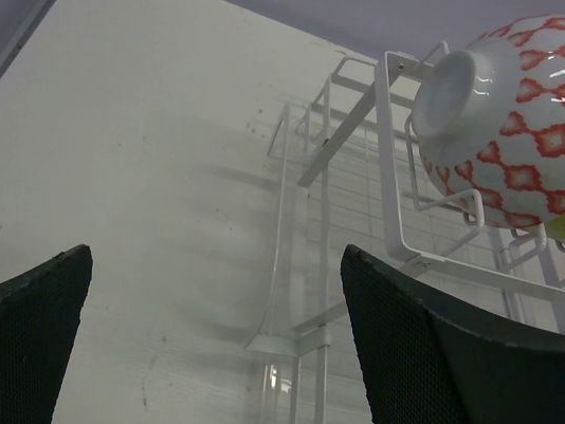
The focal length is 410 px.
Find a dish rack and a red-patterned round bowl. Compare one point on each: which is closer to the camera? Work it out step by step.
Dish rack: at (356, 186), depth ≈ 54.8 cm
Red-patterned round bowl: at (489, 108), depth ≈ 19.9 cm
Comparison: 19.9 < 54.8
Closer to the camera: red-patterned round bowl
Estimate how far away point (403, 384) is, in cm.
9.8
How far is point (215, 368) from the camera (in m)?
0.392
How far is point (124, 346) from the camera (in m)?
0.380
